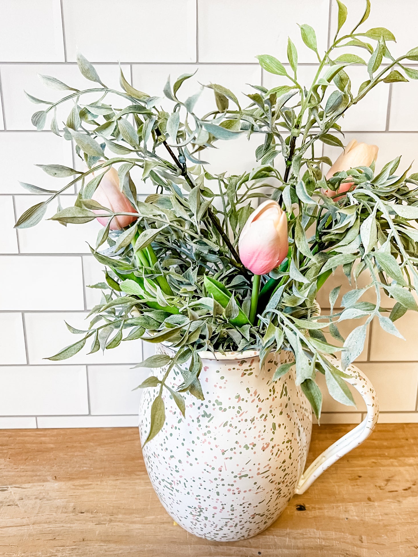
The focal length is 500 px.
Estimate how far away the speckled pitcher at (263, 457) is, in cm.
52.5
